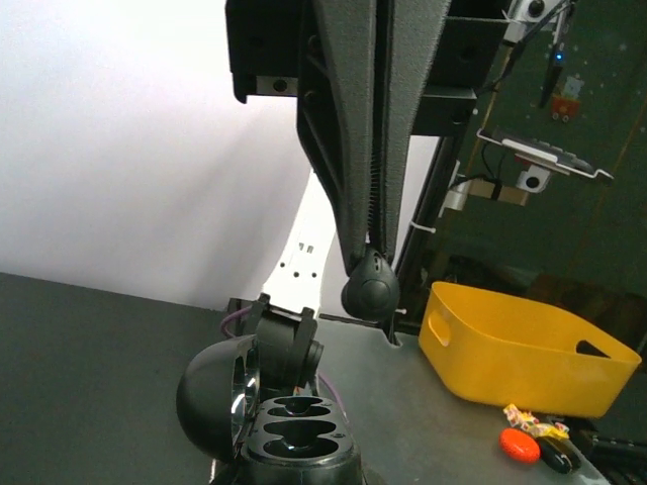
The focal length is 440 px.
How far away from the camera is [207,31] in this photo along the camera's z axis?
2.026 ft

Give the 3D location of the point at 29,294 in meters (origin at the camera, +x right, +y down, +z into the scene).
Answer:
(-0.421, 0.075, 0.604)

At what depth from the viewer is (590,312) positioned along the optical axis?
288.4 cm

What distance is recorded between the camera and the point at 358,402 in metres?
0.581

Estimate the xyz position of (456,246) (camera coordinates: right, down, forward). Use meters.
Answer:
(0.783, 0.022, 2.649)

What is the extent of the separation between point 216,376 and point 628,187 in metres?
3.137

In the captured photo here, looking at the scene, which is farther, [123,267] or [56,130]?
[123,267]

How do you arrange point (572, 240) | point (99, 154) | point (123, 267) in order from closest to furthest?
point (99, 154), point (123, 267), point (572, 240)

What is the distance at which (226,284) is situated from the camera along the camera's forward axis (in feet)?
2.409

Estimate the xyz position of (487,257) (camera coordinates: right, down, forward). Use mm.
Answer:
(983, 89, 2695)

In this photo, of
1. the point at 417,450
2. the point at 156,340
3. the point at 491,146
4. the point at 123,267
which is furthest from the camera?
the point at 491,146

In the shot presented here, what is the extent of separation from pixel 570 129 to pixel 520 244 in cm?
68.8

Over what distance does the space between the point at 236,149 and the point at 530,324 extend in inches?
24.14

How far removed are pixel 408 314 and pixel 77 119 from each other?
2.072 feet

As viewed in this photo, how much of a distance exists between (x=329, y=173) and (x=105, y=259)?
635mm

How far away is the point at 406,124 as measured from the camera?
131mm

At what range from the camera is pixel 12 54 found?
581mm

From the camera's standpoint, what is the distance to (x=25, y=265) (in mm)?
661

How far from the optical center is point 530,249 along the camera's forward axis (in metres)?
2.703

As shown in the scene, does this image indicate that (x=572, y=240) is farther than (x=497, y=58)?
Yes

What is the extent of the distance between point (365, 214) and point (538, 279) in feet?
9.694

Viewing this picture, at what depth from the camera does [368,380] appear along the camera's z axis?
0.639 m
